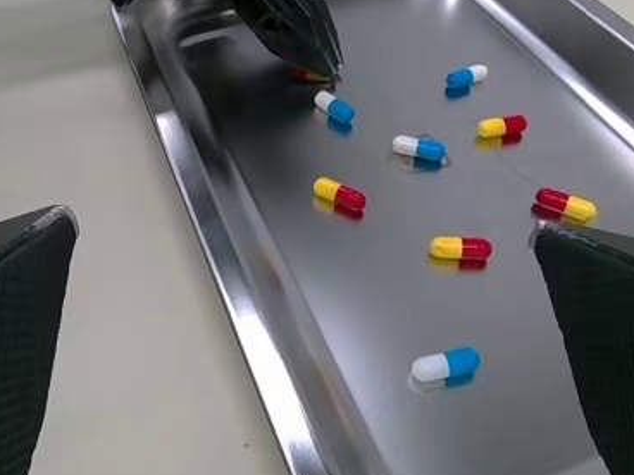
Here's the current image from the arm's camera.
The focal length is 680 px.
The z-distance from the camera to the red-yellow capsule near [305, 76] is 298 mm.
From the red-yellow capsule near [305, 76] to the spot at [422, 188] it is 80 mm.
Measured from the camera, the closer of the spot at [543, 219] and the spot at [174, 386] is the spot at [174, 386].
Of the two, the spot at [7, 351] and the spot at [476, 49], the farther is the spot at [476, 49].
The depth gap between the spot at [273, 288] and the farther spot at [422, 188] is 34 mm.
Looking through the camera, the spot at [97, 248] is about 236 mm away.
